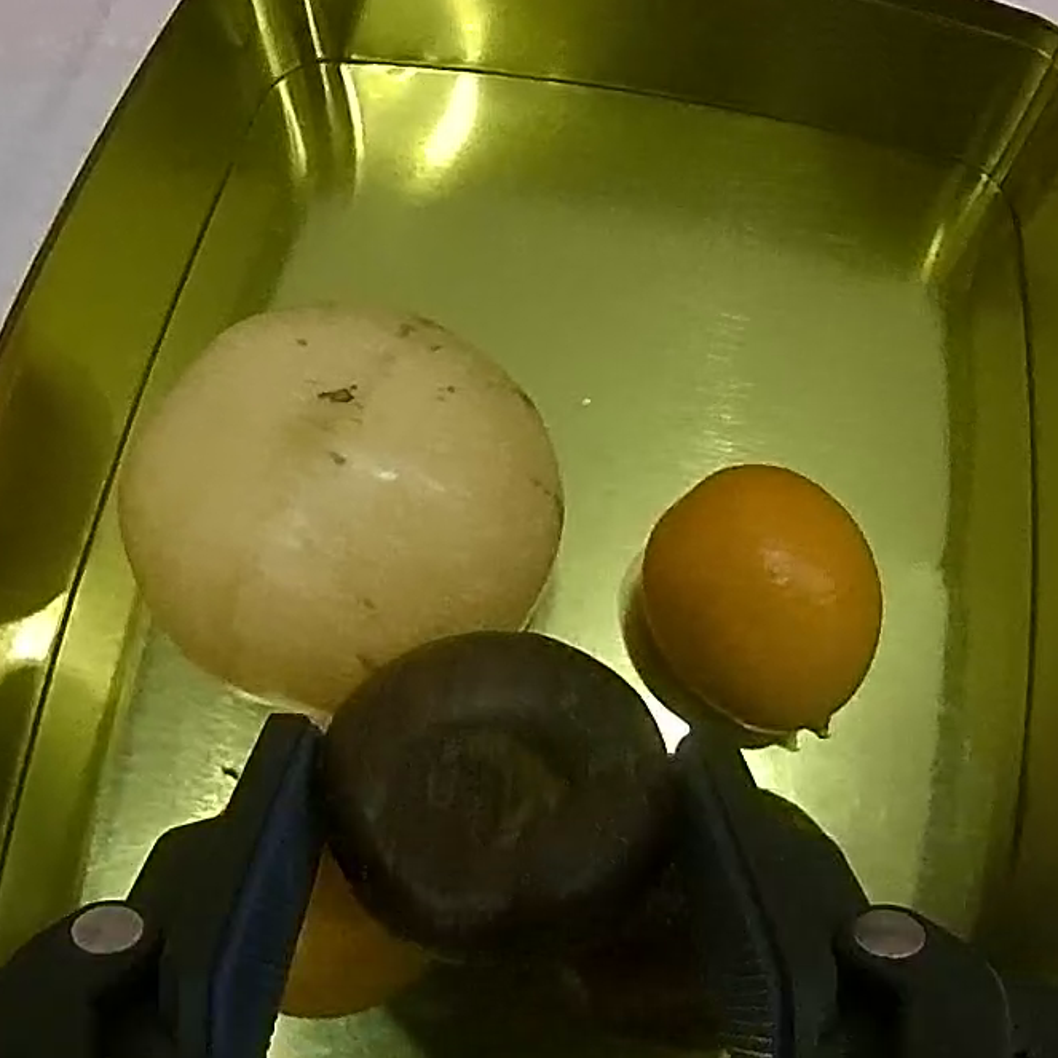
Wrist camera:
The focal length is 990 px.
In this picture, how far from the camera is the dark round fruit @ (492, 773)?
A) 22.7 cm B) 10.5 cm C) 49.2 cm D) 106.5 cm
B
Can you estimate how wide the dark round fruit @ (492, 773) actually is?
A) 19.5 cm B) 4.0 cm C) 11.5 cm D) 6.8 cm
B
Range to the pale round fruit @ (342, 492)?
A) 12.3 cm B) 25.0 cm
A
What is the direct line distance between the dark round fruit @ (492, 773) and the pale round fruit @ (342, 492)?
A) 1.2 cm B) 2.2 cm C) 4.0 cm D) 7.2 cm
C
